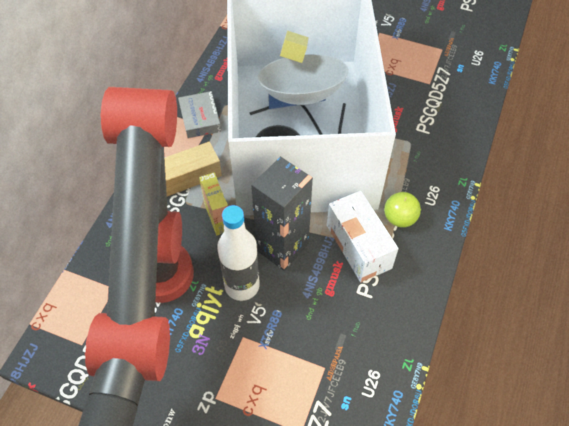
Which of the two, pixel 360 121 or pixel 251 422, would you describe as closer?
pixel 251 422

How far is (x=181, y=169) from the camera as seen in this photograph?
1.186m

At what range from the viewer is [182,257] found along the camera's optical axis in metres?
1.107

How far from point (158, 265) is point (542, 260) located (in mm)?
1238

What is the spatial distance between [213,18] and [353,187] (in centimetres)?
123.7

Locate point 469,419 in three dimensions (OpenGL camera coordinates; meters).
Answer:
(0.458, -0.514, -1.607)

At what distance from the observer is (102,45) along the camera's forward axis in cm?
156.2

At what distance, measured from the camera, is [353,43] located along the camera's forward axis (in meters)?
1.349

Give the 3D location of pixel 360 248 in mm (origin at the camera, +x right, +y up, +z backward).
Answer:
(125, -59, -1069)

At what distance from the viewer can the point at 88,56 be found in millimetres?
1522

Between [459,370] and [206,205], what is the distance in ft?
2.900

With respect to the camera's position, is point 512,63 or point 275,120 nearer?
point 275,120

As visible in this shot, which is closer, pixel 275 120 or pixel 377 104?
pixel 377 104

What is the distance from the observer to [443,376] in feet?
5.460

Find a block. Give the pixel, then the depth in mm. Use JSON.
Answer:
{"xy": [294, 46], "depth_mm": 1198}

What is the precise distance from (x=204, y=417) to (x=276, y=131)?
1.654ft

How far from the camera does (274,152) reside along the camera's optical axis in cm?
103.4

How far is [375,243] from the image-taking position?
3.525 ft
